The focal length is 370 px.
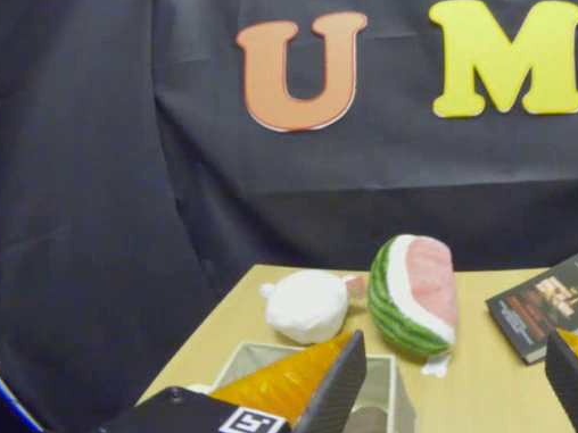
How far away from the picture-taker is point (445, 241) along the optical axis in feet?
2.635

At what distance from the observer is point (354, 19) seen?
737mm

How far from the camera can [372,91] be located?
2.523ft

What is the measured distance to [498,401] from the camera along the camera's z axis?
15.34 inches

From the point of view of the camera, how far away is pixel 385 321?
51.4 centimetres

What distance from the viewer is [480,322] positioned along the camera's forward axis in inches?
22.61

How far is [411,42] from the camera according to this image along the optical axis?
0.696 meters

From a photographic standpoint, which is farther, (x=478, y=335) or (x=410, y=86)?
(x=410, y=86)

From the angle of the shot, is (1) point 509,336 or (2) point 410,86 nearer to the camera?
(1) point 509,336

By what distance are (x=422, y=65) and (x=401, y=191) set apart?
1.090 ft

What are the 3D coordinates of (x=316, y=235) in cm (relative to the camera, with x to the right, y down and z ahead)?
(7.0, 5.5, 93.4)

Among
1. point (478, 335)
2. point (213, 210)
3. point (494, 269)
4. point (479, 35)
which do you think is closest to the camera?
point (478, 335)

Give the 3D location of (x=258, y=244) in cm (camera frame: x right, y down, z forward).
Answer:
(-9.1, 9.1, 105.4)

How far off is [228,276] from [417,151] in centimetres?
70.4

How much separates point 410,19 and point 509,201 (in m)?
0.537

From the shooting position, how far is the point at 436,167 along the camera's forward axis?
754 mm

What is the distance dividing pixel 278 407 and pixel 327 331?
52.8 cm

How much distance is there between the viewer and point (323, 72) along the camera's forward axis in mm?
806

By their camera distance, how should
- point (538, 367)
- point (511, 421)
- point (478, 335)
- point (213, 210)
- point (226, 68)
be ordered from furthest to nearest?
1. point (213, 210)
2. point (226, 68)
3. point (478, 335)
4. point (538, 367)
5. point (511, 421)

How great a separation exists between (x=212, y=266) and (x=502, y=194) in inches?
33.82

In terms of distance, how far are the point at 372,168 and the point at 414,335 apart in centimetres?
47.0

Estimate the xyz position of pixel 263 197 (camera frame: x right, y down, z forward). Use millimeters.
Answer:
(-68, -54, 955)
